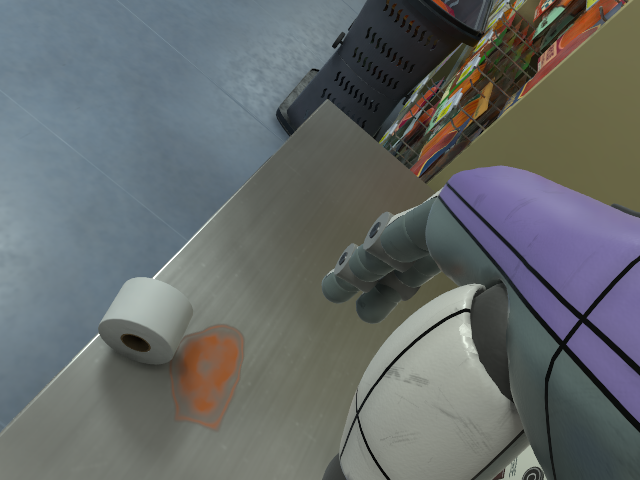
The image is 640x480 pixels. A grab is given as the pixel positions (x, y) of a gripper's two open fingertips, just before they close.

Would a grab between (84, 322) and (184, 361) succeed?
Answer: Yes

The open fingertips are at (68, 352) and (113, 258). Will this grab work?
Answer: No

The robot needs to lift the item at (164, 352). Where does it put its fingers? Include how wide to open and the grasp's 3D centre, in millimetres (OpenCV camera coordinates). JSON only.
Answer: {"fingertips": [[102, 301], [187, 345]], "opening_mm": 75, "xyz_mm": [-141, 68, 422]}

